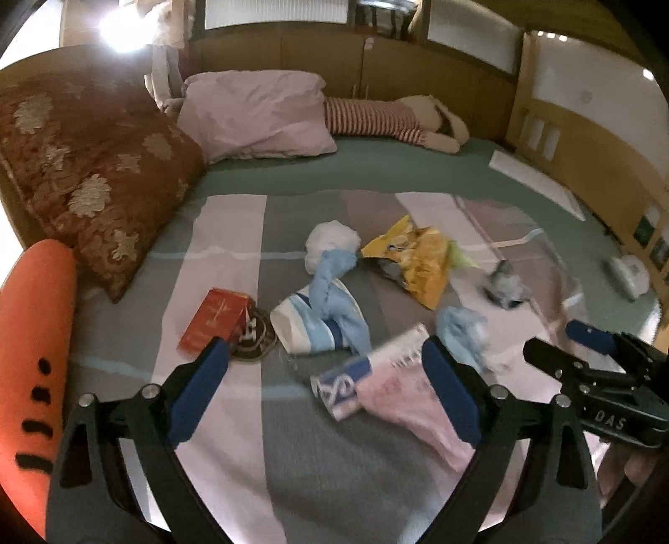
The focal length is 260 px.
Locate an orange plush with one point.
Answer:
(33, 356)

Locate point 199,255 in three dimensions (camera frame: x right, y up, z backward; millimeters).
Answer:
(-194, 22, -364)

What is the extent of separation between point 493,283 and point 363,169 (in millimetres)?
446

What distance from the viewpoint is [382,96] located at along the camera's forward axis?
105.9cm

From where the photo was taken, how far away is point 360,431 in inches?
8.12

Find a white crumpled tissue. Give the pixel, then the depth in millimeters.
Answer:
(330, 242), 321 millimeters

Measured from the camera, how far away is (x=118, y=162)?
11.24 inches

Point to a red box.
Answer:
(213, 322)

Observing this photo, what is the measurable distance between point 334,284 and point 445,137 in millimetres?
913

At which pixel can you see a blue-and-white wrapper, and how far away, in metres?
[309, 327], 0.252 metres

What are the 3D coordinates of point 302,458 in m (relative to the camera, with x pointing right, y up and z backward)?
(-0.020, -0.169, -0.184)

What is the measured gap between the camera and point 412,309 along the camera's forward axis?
0.317 meters

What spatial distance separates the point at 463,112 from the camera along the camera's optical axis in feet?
3.685

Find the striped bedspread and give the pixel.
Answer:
(234, 460)

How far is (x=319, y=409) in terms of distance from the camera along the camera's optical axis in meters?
0.221

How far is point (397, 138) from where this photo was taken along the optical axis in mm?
874

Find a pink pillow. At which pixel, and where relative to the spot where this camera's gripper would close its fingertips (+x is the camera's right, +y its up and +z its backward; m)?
[255,112], offset (-0.201, 0.490, -0.496)

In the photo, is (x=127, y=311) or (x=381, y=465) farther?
(x=127, y=311)

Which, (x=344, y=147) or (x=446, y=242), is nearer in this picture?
(x=446, y=242)

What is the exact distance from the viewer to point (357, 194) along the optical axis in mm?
521

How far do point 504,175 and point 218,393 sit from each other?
1.098 m

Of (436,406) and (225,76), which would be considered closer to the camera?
(436,406)

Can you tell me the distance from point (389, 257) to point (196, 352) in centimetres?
25.2
